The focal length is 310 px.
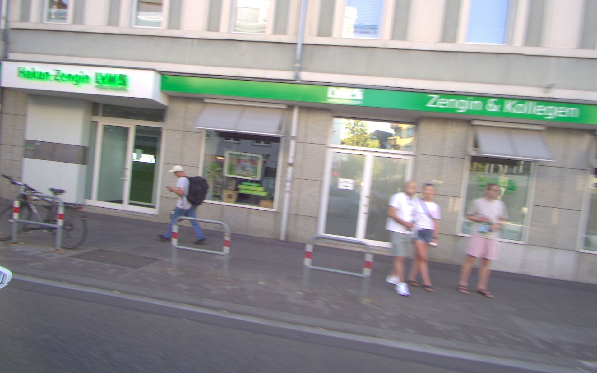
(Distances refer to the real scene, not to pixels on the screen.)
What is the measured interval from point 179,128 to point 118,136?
3.40 metres

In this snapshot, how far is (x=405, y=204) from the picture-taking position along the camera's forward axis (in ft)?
16.8

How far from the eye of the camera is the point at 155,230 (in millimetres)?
7210

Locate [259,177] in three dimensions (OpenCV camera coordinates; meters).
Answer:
(-1.09, -0.46, 8.19)

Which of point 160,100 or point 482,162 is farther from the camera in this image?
point 482,162

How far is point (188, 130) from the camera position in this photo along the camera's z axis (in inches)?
317

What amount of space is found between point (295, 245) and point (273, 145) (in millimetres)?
9238

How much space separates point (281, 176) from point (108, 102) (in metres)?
5.37

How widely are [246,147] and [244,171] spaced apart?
309 inches

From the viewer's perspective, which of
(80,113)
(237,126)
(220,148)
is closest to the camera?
(237,126)

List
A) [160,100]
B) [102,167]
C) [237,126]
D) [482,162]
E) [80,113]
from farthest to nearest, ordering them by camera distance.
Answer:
[482,162] → [102,167] → [80,113] → [160,100] → [237,126]

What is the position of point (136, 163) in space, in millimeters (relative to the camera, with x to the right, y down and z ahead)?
(-5510, -1028, 10311)

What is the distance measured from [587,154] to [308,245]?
21.1 feet

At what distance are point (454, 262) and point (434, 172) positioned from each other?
2058mm

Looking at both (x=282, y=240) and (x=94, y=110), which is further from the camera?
(x=94, y=110)

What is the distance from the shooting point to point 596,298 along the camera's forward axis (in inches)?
223

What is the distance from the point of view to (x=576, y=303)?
207 inches

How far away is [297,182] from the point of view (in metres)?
7.64

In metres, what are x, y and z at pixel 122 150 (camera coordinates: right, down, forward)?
(-5.94, -1.41, 10.27)

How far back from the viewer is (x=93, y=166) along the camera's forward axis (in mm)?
9130

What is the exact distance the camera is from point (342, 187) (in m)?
7.84

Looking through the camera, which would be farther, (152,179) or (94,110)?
(152,179)

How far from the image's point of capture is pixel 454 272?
644 cm
